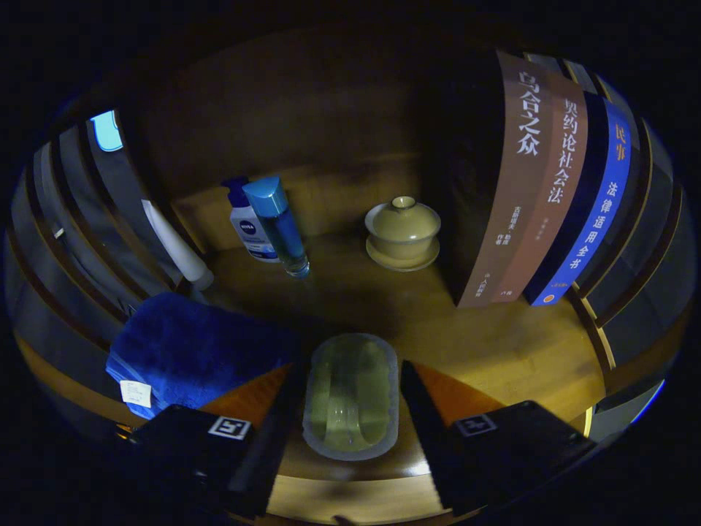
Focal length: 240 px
how about the point at [333, 115], is it farther than 10 centimeters from the camera
(A) Yes
(B) No
A
what is distance of the point at [272, 299] to the camera
(A) 16.9 centimeters
(B) 68.1 centimeters
(C) 42.8 centimeters
(D) 26.9 centimeters
D
how far away is the point at [185, 182] from the camera in this shot
(A) 6.4 centimeters
(B) 12.9 centimeters
(C) 25.9 centimeters
C
I need to know: is the point at [331, 126] over 10 centimeters from the camera?
(A) No
(B) Yes
B
What depth would a depth sensor at the camera report for the point at [403, 349]?
(A) 33.1 centimeters
(B) 20.1 centimeters
B
